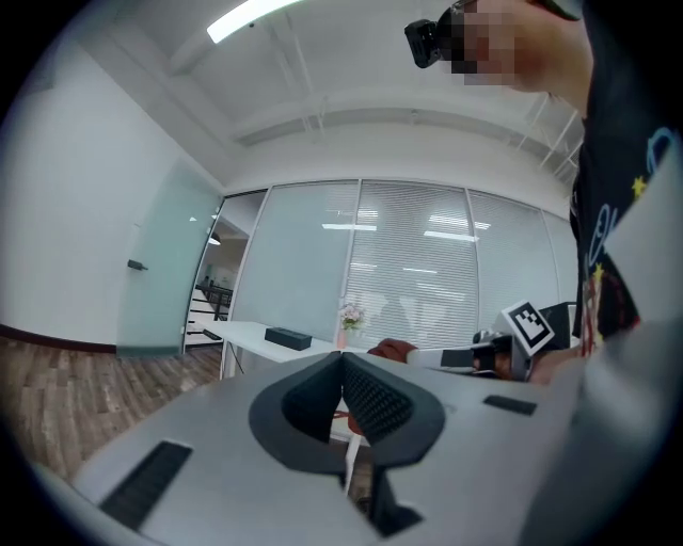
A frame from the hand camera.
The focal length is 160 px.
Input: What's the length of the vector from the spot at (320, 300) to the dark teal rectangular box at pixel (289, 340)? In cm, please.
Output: About 50.9 cm.
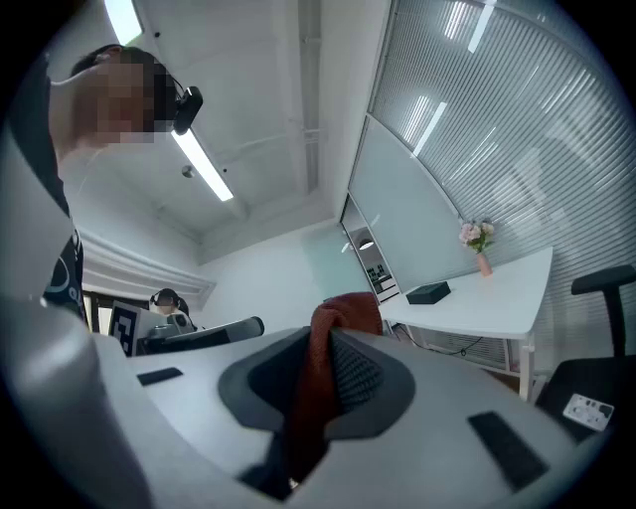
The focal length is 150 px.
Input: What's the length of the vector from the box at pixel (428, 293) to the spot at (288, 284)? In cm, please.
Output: About 220.0 cm.
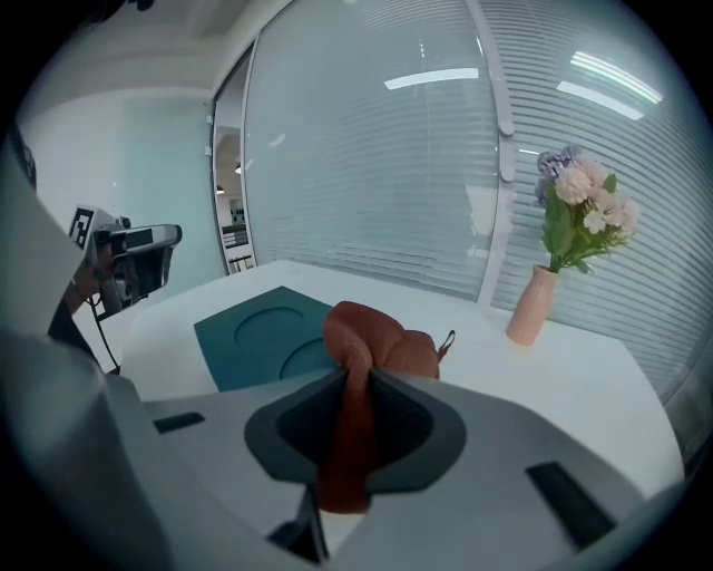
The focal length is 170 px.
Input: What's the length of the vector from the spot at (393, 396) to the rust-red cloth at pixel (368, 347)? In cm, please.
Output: About 3.9 cm.
